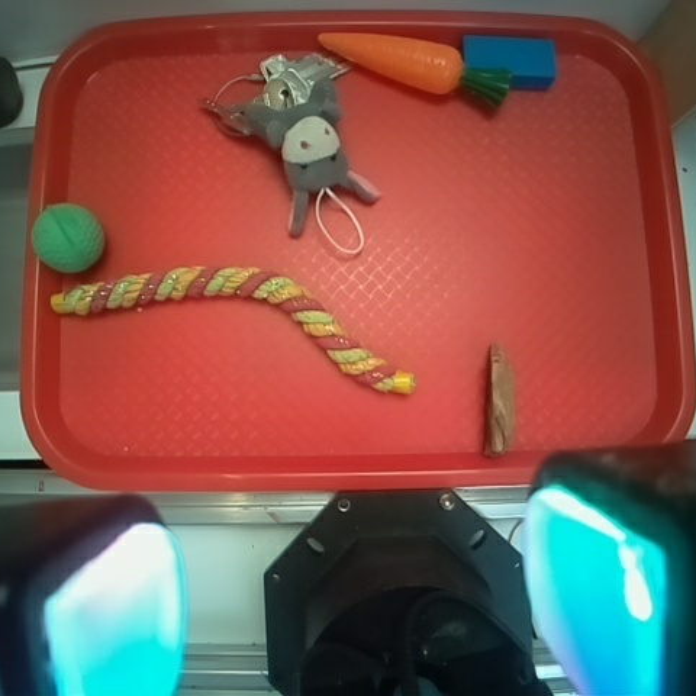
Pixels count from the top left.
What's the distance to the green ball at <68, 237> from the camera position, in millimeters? 264 millimeters
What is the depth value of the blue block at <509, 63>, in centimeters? 29.9 centimeters
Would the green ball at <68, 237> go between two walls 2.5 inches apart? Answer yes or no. yes
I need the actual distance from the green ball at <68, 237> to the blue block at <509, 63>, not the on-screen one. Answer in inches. 11.5 inches
